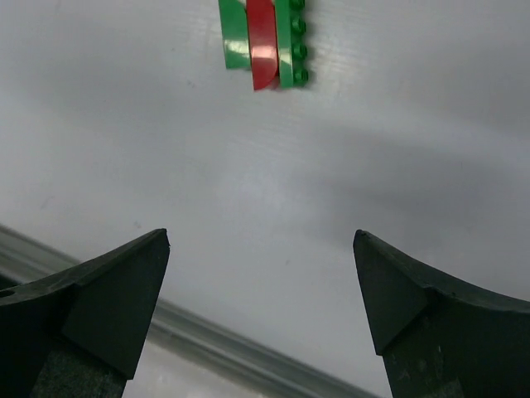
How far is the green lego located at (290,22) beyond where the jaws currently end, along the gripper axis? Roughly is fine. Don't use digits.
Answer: Five inches.
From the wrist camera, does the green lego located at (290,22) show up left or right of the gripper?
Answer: Right.
